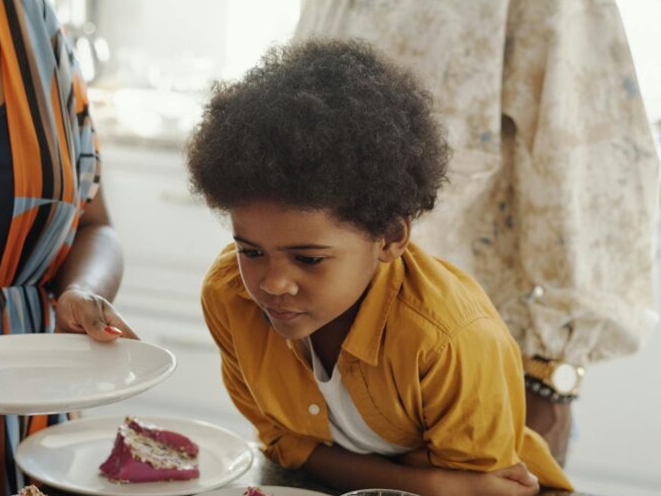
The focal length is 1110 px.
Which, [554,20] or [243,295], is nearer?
[243,295]

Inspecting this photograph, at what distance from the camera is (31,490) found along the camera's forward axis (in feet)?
4.01

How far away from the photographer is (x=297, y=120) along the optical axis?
130 cm

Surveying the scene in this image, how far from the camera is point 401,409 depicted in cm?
140

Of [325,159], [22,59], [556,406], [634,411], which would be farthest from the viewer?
[634,411]

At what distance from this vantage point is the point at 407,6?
6.20ft

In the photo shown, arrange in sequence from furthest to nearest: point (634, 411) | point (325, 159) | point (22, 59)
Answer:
point (634, 411), point (22, 59), point (325, 159)

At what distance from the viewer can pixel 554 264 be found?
1.86 m

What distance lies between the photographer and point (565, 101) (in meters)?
1.80

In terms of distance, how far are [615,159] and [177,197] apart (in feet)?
7.06

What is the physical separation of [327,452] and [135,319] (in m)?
2.59

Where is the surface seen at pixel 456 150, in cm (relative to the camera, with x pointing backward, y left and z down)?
(-185, -21, -16)

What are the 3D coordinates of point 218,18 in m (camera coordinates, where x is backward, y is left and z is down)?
(-4.39, 0.44, -0.91)

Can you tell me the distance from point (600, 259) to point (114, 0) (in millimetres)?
3113

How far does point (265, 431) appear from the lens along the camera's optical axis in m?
1.49

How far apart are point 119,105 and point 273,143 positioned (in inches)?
121

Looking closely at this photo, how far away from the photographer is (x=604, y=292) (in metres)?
1.89

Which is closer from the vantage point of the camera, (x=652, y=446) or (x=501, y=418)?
(x=501, y=418)

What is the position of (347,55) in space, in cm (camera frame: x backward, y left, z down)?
(-137, -2, -24)

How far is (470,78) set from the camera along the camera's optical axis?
185cm

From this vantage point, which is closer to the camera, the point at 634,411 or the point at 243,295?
the point at 243,295

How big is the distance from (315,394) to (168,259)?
2471 millimetres

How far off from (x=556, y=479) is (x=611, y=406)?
6.44 feet
